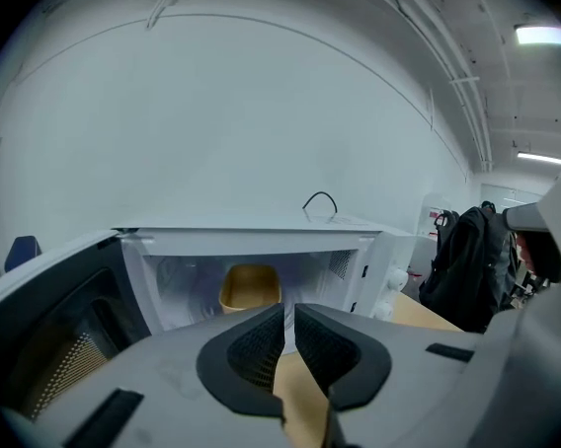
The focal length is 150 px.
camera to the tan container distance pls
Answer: 13.0 inches
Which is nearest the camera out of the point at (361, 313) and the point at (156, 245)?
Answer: the point at (156, 245)
